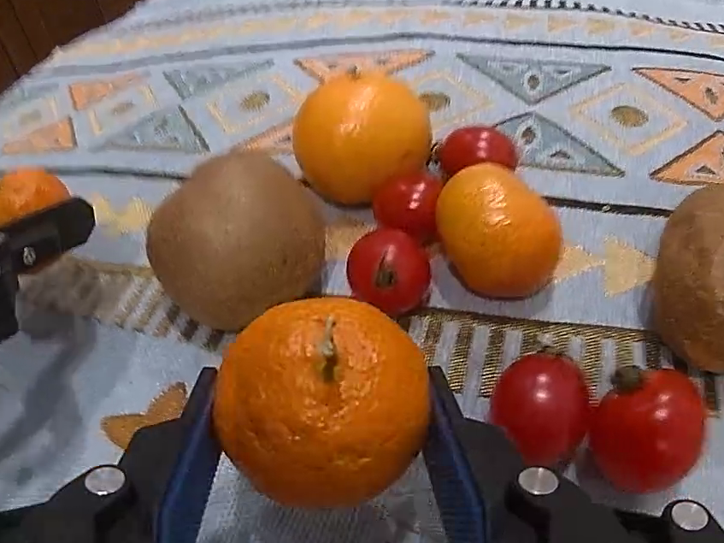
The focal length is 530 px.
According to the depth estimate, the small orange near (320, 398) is 0.093 meters from the camera.
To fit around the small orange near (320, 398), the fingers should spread 0.043 meters.
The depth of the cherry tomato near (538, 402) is 0.120 meters.
